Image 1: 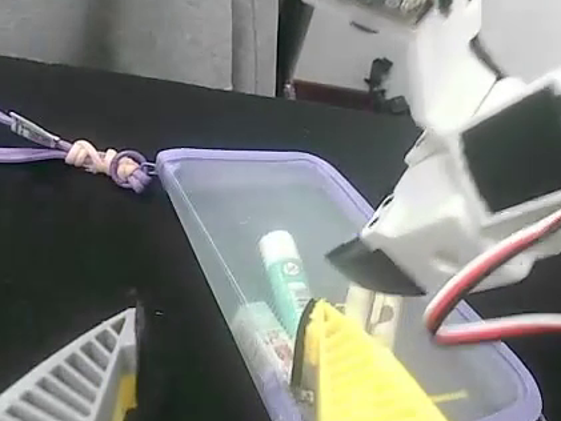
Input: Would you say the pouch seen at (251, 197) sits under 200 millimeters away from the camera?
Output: No.
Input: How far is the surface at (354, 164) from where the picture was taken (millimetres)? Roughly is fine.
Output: 452
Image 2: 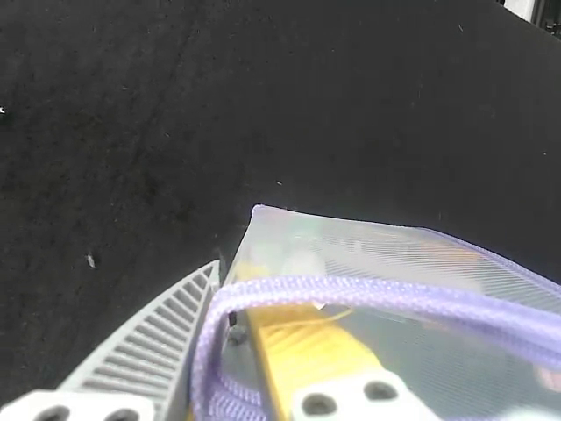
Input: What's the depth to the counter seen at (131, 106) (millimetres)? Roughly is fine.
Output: 270
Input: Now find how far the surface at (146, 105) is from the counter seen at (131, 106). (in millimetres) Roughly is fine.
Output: 9
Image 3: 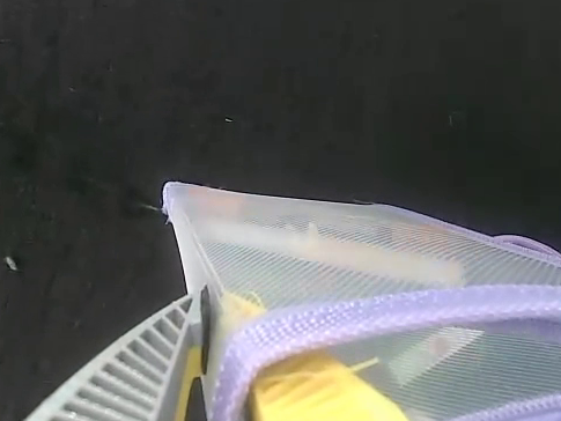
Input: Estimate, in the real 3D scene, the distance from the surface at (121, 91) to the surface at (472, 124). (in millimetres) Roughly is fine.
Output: 206
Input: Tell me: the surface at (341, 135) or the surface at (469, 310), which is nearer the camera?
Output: surface at (469, 310)
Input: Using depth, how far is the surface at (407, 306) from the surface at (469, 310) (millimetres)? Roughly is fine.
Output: 16
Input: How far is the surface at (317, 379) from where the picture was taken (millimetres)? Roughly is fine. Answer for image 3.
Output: 98
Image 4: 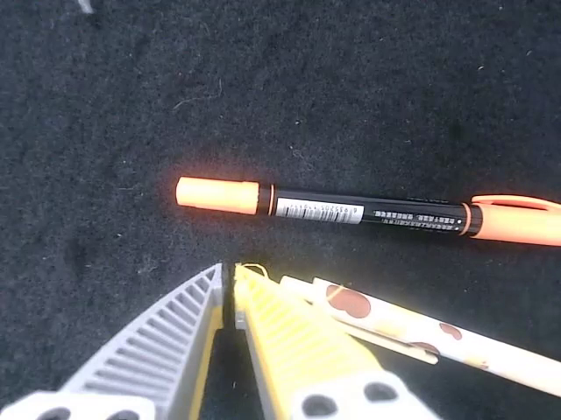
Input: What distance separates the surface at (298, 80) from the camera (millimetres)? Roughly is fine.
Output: 172
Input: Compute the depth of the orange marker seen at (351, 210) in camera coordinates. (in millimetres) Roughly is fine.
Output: 139
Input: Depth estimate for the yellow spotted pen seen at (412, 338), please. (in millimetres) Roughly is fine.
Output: 130
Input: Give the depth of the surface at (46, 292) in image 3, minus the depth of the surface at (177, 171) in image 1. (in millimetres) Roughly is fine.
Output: -94
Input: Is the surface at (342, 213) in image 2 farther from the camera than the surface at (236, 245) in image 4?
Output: Yes.
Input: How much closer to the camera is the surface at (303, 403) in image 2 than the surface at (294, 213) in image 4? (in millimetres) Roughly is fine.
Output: 72
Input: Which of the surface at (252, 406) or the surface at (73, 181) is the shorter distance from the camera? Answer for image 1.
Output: surface at (252, 406)
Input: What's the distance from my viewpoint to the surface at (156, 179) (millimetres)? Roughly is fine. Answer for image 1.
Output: 386
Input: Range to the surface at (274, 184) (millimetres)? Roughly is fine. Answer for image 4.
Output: 160
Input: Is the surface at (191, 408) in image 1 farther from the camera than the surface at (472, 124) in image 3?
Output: No.
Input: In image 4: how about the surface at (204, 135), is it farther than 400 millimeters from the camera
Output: No.
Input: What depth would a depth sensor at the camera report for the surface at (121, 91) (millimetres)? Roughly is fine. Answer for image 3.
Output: 291
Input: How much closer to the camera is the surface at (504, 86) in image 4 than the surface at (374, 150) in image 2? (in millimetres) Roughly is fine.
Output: 132
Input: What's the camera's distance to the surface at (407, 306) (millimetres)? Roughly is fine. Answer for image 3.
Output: 113
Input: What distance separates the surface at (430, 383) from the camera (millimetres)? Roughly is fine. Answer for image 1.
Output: 316
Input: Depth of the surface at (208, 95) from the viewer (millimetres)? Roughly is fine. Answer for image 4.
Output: 172
